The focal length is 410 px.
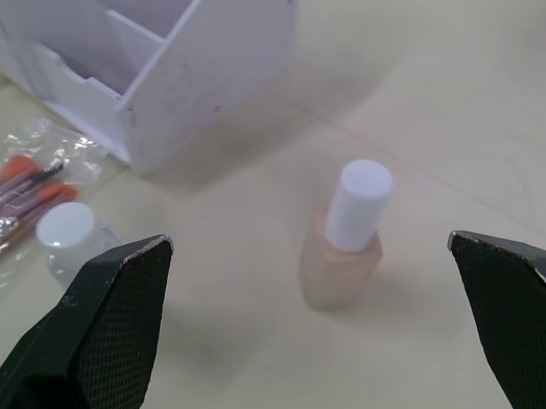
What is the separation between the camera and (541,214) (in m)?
0.311

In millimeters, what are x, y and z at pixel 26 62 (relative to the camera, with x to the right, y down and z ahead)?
(-184, -107, 306)

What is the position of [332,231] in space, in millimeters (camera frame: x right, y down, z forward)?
(29, 13, 199)

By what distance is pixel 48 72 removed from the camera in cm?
30.1

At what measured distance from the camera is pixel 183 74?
28.2 centimetres

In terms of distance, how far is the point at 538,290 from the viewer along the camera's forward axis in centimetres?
6.9

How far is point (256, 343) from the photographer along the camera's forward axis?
0.241m

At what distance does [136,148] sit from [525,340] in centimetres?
26.4

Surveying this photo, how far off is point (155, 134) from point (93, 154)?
0.061 metres

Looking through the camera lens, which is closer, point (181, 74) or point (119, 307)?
point (119, 307)

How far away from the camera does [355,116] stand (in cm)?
36.5

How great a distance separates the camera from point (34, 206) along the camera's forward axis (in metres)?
0.281

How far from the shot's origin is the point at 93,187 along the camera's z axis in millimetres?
300

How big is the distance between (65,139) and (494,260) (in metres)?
0.326

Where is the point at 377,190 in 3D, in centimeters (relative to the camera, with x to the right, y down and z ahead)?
(4.4, -0.6, 17.4)

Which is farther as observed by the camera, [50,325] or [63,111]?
[63,111]

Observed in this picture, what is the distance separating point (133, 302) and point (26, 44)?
30.0cm

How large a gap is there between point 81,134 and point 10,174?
0.060 metres

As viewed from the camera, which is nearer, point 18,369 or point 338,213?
point 18,369

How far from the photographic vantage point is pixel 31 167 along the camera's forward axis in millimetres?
300

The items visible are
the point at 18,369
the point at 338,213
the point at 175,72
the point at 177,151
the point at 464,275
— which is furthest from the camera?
the point at 177,151

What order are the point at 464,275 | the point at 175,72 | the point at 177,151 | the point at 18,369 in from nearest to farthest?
the point at 18,369 → the point at 464,275 → the point at 175,72 → the point at 177,151

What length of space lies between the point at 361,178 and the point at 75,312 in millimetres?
135
